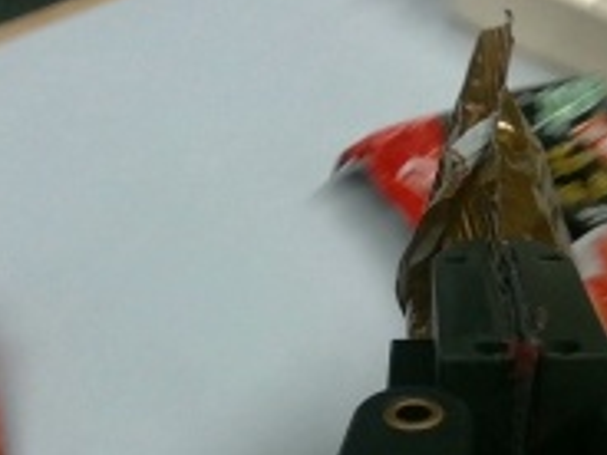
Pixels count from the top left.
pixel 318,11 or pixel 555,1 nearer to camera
pixel 555,1
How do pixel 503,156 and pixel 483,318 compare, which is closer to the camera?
pixel 483,318
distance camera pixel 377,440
7 centimeters
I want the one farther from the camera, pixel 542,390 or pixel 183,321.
pixel 183,321
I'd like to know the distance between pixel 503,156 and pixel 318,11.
36 centimeters
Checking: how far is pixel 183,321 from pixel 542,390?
25 centimeters
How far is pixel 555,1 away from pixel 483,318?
35 centimeters
